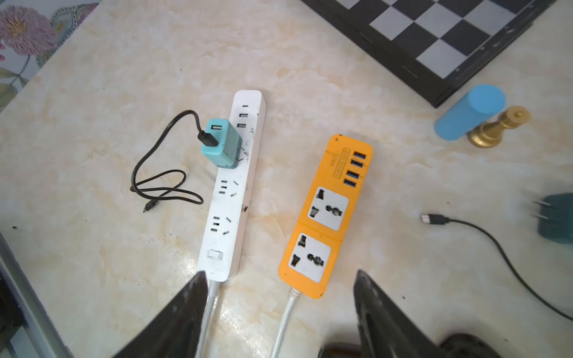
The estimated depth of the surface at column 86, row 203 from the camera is 12.0 inches.
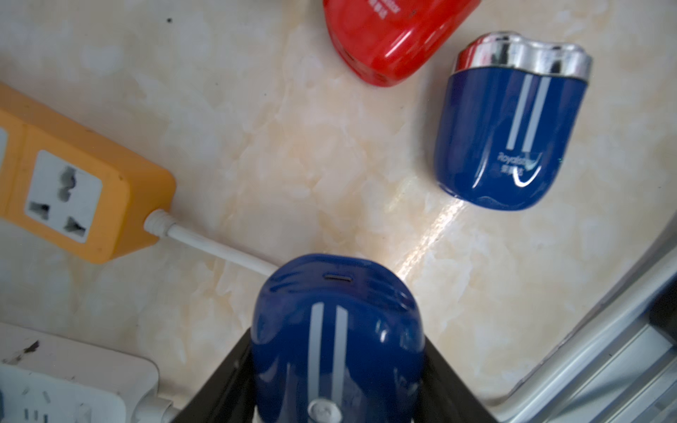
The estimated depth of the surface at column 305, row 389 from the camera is 2.5 inches.
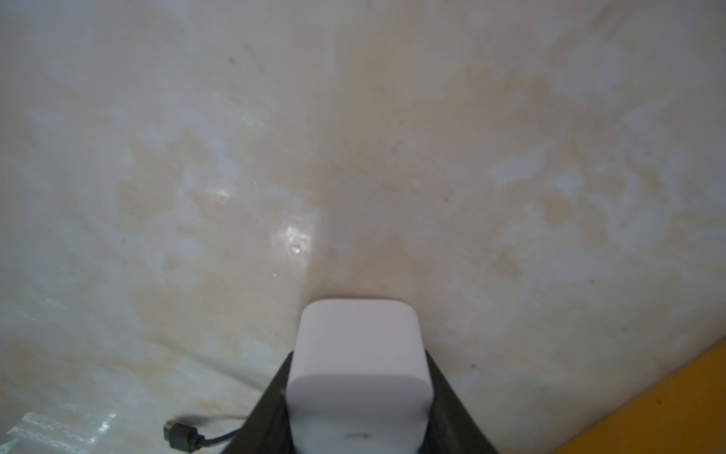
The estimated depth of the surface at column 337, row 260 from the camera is 3.1 inches.
